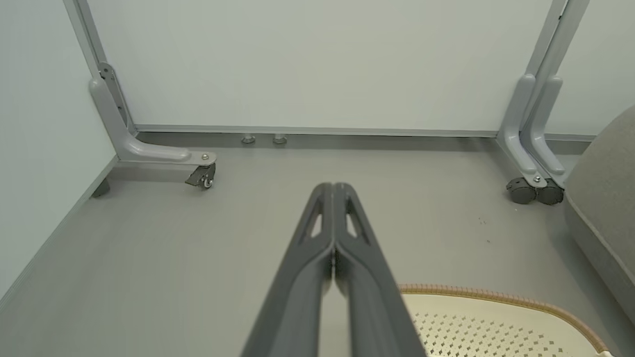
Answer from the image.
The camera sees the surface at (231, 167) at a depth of 0.912 meters.
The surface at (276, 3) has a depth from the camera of 0.733 meters.
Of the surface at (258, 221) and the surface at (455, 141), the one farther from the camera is the surface at (455, 141).
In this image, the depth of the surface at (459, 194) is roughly 0.844 meters.
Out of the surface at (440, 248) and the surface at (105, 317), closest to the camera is the surface at (105, 317).
